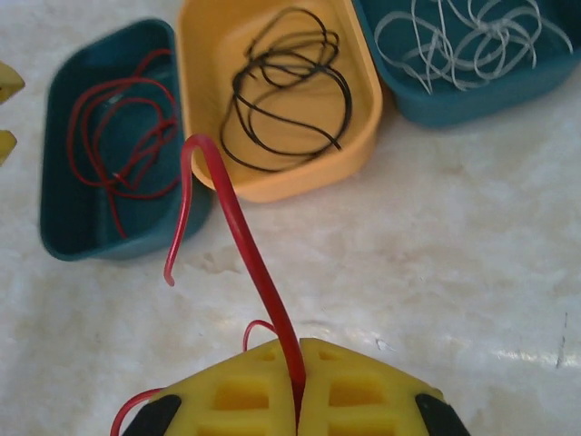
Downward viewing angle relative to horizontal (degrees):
65 degrees
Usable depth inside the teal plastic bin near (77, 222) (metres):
0.06 m
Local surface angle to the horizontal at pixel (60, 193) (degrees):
83 degrees
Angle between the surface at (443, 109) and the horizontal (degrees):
79 degrees
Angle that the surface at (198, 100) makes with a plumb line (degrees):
7 degrees
